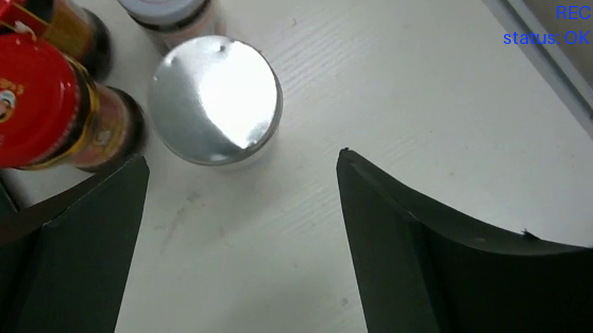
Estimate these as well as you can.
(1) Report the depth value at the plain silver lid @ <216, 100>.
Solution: Around 0.187 metres
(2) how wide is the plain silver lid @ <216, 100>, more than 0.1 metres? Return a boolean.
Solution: False
